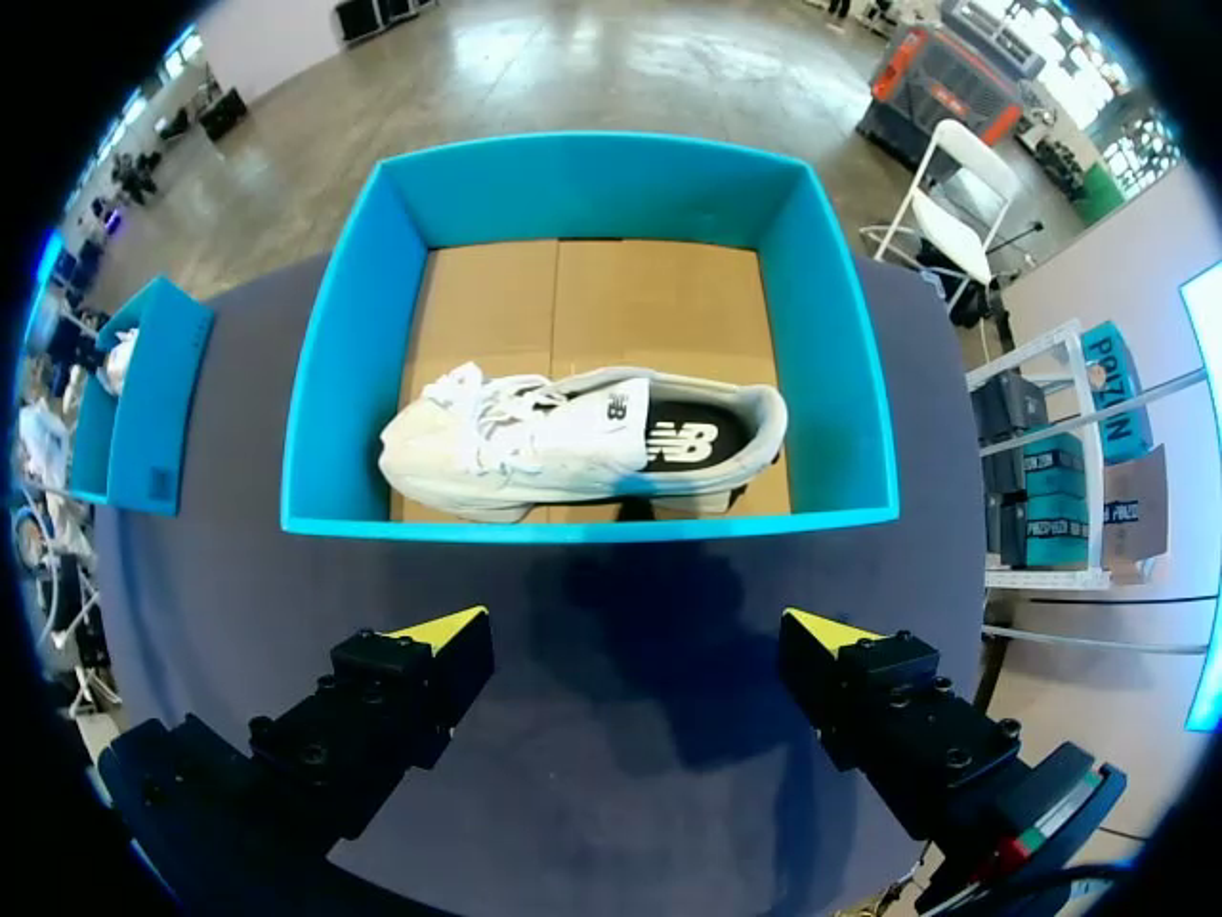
Q: In this image, is the shoe at (482,449) narrower than 5 cm?
A: No.
Q: Depth-wise, which is further back, the insole at (690,438) or the shoe at (482,449)?
A: The insole.
Q: Which has the larger depth value, the tongue at (596,425) or the box at (541,186)?
A: The box.
